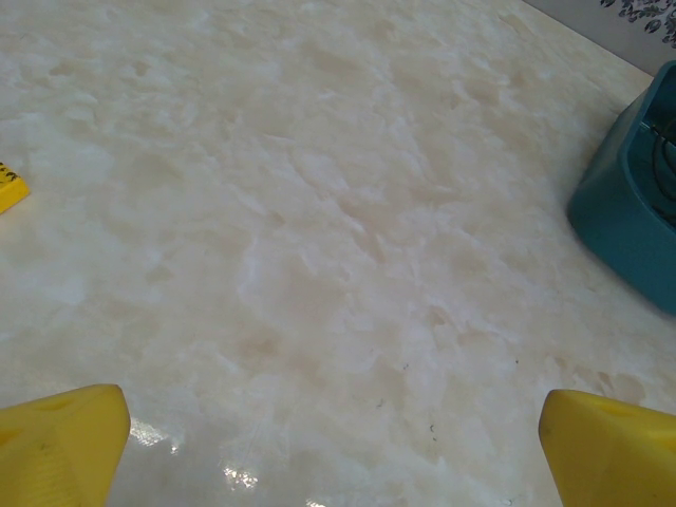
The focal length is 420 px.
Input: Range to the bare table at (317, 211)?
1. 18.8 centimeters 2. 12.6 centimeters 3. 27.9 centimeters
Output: 3.
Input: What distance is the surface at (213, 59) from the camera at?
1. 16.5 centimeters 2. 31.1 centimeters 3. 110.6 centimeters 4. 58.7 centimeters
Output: 2.
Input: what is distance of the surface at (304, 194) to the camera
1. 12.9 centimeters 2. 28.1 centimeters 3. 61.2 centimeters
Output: 2.
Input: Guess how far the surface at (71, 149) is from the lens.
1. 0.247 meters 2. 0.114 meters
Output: 1.
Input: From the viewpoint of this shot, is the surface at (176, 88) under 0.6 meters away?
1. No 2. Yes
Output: 2.
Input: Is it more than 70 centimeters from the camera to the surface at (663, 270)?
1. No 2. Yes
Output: 1.
